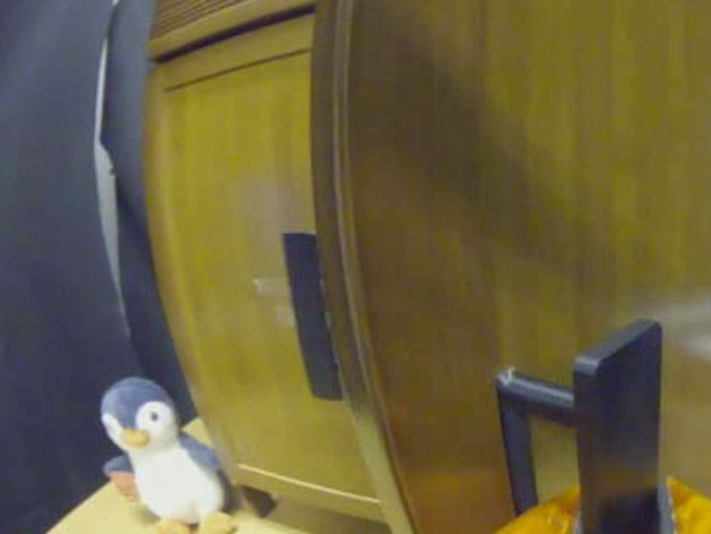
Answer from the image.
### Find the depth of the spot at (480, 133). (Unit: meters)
0.130 m

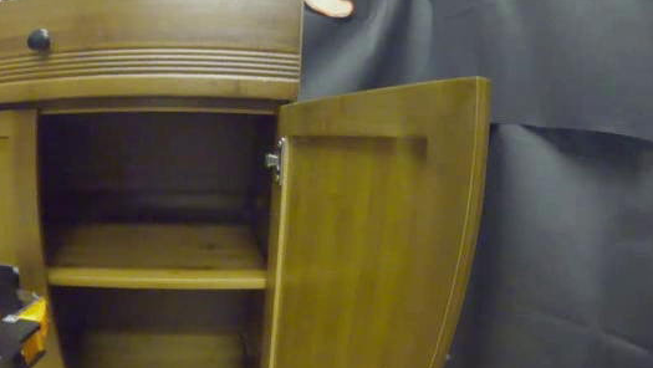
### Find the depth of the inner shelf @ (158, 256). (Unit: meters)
0.486 m

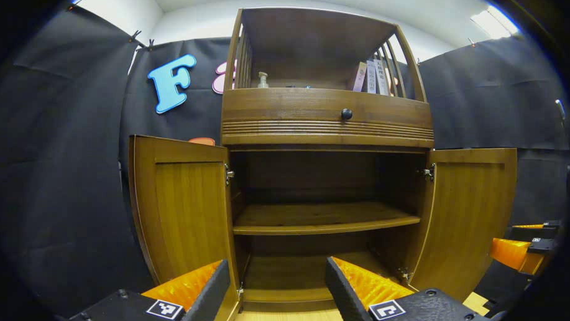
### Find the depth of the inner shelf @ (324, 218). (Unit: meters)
0.507 m

